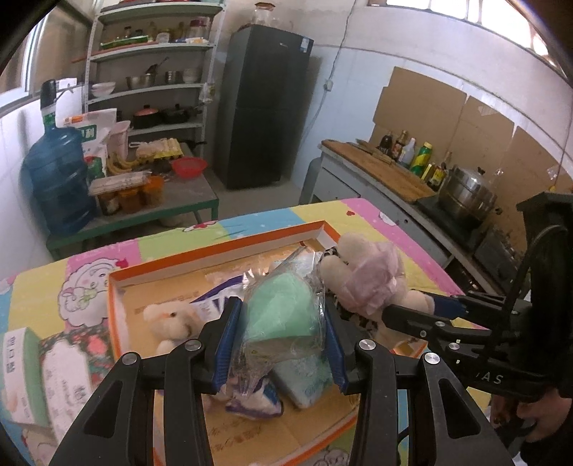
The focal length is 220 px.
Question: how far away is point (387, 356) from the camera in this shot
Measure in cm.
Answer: 6.9 cm

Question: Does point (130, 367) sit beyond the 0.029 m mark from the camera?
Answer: yes

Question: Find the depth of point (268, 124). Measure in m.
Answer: 1.679 m

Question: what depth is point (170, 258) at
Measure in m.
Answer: 0.218 m

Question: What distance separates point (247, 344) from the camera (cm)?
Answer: 8.8 cm

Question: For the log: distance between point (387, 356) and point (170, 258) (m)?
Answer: 0.222 m

